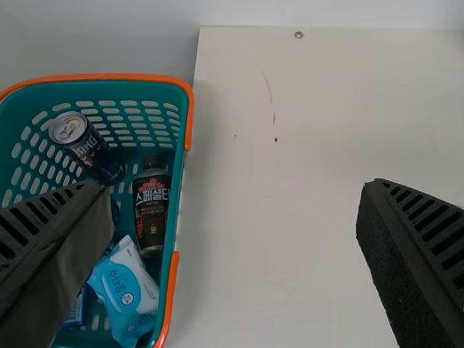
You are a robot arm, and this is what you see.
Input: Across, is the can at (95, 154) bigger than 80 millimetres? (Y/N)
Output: N
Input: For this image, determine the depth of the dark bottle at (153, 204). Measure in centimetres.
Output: That's 52.6 centimetres.
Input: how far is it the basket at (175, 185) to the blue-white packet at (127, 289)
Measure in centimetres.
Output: Roughly 19.5 centimetres in a straight line.
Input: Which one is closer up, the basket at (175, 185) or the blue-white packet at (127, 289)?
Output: The basket is the nearer one.
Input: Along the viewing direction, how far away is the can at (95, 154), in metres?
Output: Somewhere near 0.526 metres.
